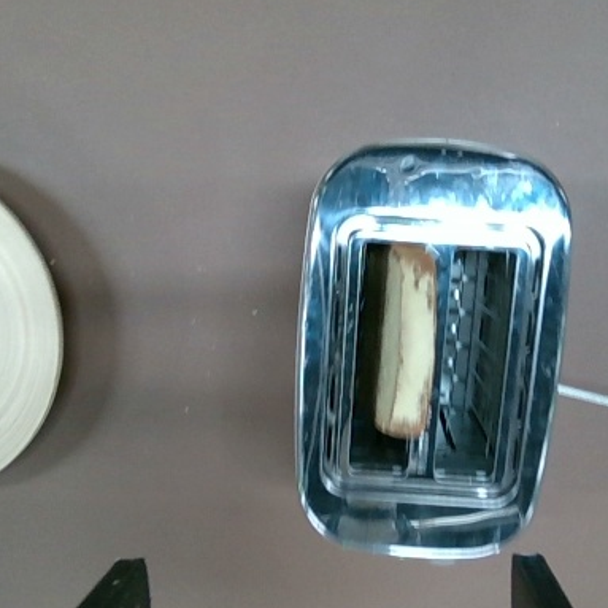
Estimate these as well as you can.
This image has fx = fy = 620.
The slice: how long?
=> roughly 111 millimetres
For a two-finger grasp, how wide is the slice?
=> roughly 32 millimetres
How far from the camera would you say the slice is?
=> roughly 347 millimetres
